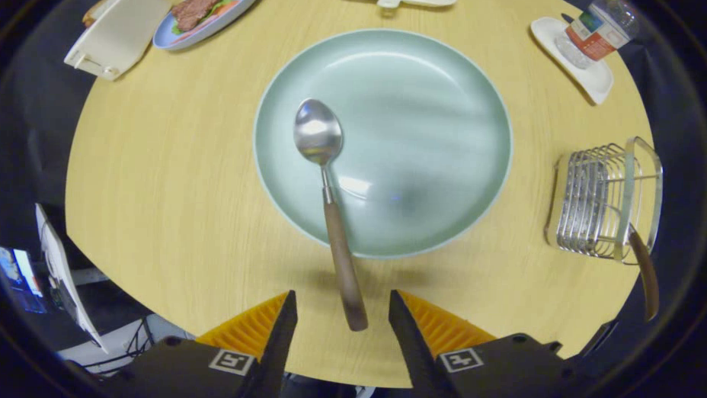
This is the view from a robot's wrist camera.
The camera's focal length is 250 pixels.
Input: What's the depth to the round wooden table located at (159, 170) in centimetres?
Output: Looks like 21.3 centimetres.
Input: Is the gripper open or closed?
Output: The gripper is open, with a gap between its two fingers.
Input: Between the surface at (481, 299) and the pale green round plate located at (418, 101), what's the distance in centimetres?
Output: roughly 20.8 centimetres
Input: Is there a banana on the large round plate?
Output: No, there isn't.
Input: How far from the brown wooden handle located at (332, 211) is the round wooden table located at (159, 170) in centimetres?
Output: My estimate is 21.6 centimetres.
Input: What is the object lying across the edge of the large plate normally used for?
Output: It is a spoon, normally used for eating, stirring or serving food.
